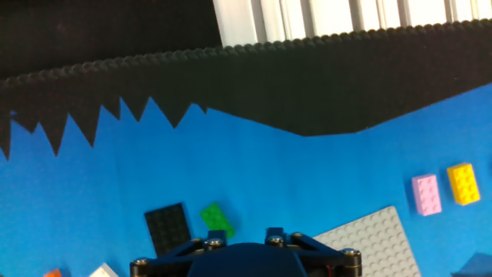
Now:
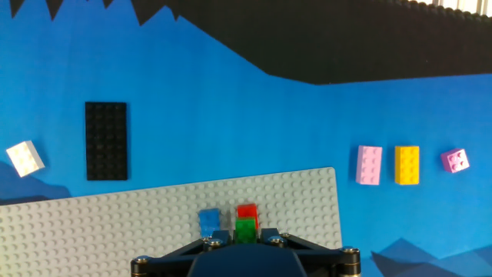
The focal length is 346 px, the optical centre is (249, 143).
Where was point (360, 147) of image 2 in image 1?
[414, 180]
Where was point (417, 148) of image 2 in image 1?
[469, 166]
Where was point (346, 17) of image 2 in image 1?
[364, 60]
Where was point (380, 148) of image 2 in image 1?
[433, 177]
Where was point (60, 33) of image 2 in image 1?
[103, 157]
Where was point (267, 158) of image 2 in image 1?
[327, 215]
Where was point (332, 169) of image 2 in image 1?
[392, 208]
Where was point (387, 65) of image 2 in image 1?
[417, 94]
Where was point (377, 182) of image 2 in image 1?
[439, 209]
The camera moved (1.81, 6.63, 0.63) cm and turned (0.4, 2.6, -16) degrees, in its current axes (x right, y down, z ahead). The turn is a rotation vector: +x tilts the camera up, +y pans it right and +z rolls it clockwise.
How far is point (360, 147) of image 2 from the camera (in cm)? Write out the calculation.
Same point in image 1: (414, 180)
Lens distortion: small
Without the rotation = (414, 180) rotated by (-0.4, -2.6, 16) degrees = (379, 223)
Disparity in y = 223 - 147 = 76 px
Pixels from centre = 223 - 143 = 80 px
Depth = (focal length * move down - pixels from centre * move ahead) / disparity = (346 * 6.63 - 80 * 0.63) / 76 = (2293.98 - 50.4) / 76 = 2243.58 / 76 = 29.5 cm
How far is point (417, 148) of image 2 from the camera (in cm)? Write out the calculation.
Same point in image 1: (469, 166)
Lens distortion: small
Without the rotation = (469, 166) rotated by (-0.4, -2.6, 16) degrees = (433, 224)
Disparity in y = 224 - 148 = 76 px
Pixels from centre = 224 - 143 = 81 px
Depth = (focal length * move down - pixels from centre * move ahead) / disparity = (346 * 6.63 - 81 * 0.63) / 76 = (2293.98 - 51.03) / 76 = 2242.95 / 76 = 29.5 cm
